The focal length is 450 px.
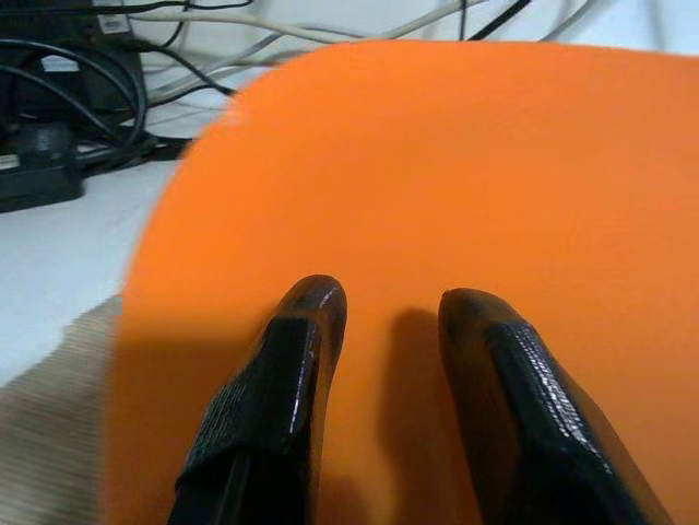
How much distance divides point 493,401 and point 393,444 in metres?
0.03

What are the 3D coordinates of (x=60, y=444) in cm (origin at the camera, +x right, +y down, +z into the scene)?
(-8.0, 4.9, 12.2)

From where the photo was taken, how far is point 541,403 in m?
0.06

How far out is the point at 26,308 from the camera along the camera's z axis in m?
0.19

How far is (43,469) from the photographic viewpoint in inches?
4.55

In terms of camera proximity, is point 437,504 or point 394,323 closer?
point 437,504

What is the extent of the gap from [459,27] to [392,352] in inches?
15.57

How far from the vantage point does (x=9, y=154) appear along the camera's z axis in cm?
26.2

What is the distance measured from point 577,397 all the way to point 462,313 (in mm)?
26

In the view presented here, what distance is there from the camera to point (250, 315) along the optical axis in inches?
4.25

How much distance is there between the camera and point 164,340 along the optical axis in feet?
0.35

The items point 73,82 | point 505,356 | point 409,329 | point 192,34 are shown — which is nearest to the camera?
point 505,356

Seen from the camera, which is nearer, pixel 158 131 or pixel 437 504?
pixel 437 504

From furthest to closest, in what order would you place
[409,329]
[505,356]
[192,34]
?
[192,34]
[409,329]
[505,356]

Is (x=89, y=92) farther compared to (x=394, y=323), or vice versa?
(x=89, y=92)

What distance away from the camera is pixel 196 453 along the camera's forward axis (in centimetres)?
5.9

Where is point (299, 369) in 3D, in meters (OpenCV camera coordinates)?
(-0.008, 0.015, 0.065)

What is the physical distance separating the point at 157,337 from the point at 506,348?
8.0 cm

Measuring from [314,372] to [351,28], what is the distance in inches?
17.21

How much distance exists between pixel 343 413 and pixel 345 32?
1.394 ft

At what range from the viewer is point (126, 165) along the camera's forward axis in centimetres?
32.7

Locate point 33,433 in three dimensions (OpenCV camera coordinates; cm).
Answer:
(-9.1, 4.7, 12.6)

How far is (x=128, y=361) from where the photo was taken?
0.342 feet
